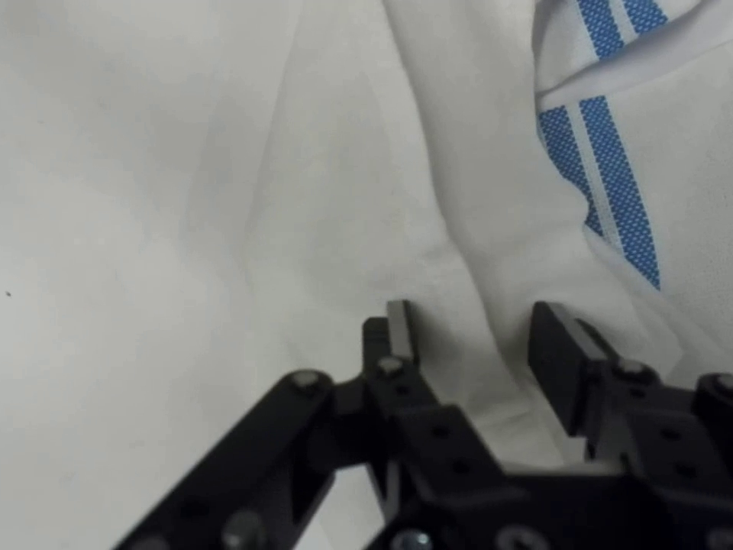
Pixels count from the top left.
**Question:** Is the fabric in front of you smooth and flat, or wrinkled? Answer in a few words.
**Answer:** Wrinkled, with folds

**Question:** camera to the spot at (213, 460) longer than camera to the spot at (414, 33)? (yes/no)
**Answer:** No

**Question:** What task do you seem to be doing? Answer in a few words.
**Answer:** Handling or folding a towel

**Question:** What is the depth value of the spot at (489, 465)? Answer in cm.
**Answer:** 9.0 centimetres

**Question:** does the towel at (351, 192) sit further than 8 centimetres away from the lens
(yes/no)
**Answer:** Yes

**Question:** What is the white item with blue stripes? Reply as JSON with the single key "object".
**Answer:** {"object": "cloth towel"}

